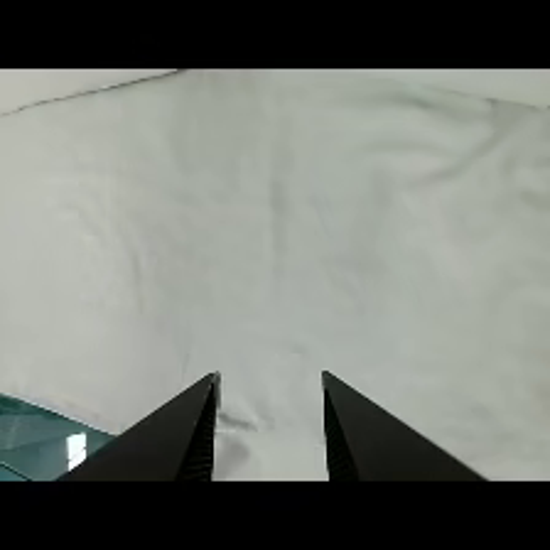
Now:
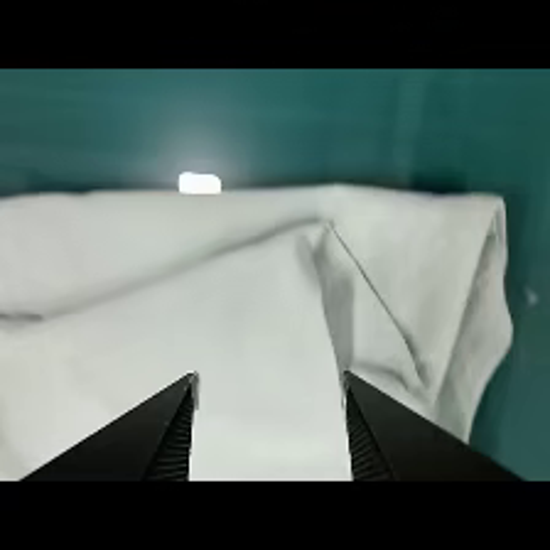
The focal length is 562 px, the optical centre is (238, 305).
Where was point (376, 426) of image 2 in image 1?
on the gripper
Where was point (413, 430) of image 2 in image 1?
on the gripper
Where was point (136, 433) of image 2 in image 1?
on the gripper
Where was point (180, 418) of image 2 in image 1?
on the gripper
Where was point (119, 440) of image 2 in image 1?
on the gripper
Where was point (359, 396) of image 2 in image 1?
on the gripper
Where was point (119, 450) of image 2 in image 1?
on the gripper
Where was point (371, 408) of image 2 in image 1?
on the gripper
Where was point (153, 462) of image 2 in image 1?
on the gripper
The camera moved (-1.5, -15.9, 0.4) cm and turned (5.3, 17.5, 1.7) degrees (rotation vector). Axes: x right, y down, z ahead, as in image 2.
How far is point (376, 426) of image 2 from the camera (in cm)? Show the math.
In image 1: it moves with the camera, so can't triangulate
Depth by eye ≈ 14.2 cm
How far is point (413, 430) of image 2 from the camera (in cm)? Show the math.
In image 1: it moves with the camera, so can't triangulate
Depth by eye ≈ 12.9 cm
